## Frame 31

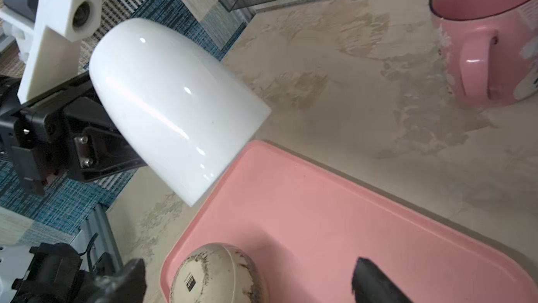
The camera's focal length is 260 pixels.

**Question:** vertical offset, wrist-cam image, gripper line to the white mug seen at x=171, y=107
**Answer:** It's 3.2 cm up.

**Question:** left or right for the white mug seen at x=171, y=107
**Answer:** That's left.

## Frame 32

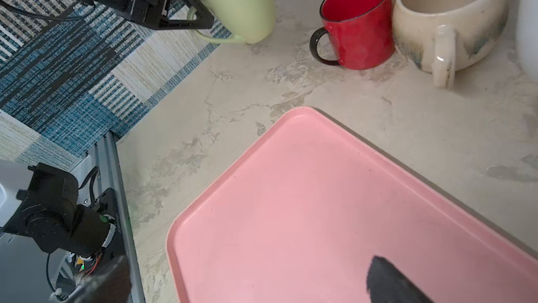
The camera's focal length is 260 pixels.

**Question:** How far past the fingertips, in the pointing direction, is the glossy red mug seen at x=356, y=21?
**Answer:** That'd be 27.2 cm.

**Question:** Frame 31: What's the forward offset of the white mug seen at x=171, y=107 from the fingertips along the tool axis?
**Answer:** Roughly 7.0 cm.

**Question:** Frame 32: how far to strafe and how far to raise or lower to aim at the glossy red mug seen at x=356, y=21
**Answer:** About 13.3 cm right and 5.0 cm up.

